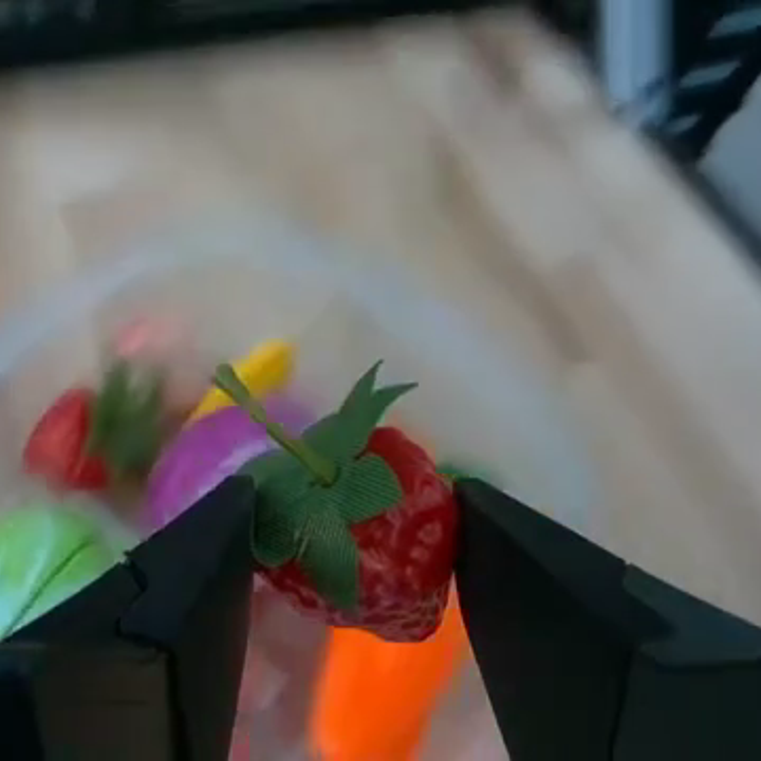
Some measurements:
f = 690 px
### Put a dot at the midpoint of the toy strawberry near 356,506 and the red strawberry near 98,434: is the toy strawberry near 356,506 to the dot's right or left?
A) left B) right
B

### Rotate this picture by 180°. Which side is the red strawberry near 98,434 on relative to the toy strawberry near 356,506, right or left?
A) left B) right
B

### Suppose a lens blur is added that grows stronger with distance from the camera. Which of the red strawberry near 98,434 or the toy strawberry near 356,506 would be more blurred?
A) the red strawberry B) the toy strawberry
A

